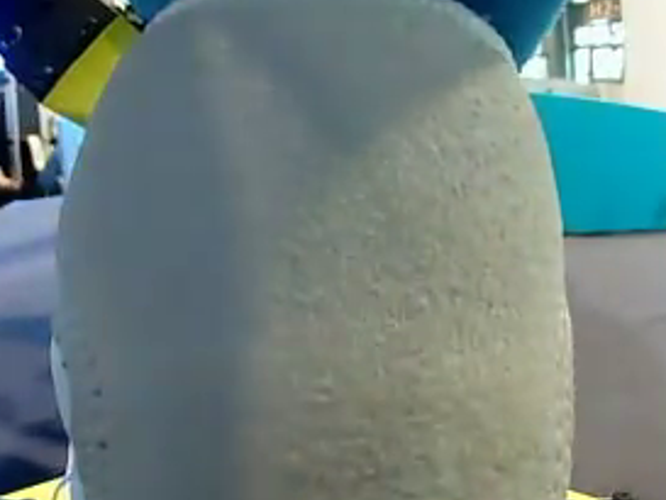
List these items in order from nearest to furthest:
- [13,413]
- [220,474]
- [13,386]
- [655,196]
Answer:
[220,474] < [13,413] < [13,386] < [655,196]

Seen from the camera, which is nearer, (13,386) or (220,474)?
(220,474)

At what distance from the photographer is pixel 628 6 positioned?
14.842 feet

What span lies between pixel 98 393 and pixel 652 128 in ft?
1.938

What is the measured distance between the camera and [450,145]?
0.172ft

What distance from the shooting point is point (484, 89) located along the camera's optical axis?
5.5cm

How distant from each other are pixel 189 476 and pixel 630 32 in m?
6.121

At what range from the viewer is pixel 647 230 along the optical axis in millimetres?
510

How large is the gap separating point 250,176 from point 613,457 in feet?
0.560

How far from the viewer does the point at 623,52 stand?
4.831 metres

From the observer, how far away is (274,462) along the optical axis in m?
0.045

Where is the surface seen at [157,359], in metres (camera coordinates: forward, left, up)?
(0.047, 0.017, -0.011)

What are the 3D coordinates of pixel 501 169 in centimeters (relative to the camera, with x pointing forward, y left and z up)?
(5.5, -1.9, 0.9)

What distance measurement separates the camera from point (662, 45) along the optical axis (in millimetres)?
4255

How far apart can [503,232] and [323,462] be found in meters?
0.030

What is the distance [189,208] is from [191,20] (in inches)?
0.88

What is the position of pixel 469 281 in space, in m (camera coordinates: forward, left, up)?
(0.051, -0.014, -0.003)

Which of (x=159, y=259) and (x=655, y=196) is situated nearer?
(x=159, y=259)

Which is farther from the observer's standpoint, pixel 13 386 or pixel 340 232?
pixel 13 386

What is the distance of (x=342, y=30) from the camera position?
0.052 meters

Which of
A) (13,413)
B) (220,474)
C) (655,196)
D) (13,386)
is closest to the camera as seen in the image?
(220,474)

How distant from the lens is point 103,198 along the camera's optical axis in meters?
0.051

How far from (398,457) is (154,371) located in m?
0.025
